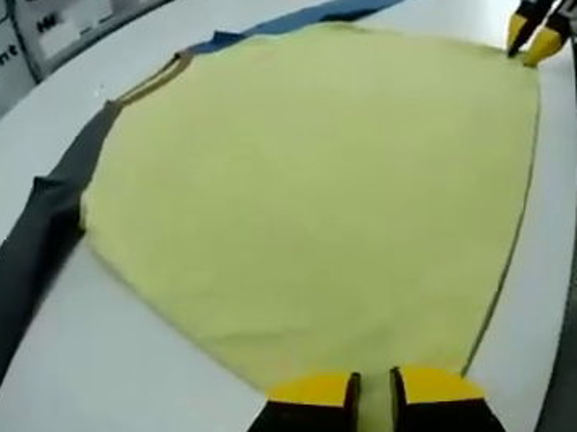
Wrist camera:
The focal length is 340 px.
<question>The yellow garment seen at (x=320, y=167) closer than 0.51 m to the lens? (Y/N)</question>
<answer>Y</answer>
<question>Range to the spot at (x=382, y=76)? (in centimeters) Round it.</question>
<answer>Relative to the camera, the spot at (x=382, y=76) sits at a depth of 27 cm.</answer>
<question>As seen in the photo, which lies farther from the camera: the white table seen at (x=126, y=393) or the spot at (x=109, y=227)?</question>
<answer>Of the white table seen at (x=126, y=393) and the spot at (x=109, y=227), the camera is farther from the spot at (x=109, y=227).</answer>
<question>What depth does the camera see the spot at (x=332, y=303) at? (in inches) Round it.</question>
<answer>In this image, the depth of the spot at (x=332, y=303) is roughly 6 in.</answer>
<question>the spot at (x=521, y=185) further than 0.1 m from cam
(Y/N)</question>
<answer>Y</answer>
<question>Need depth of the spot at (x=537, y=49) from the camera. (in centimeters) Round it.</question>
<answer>The spot at (x=537, y=49) sits 23 cm from the camera.</answer>
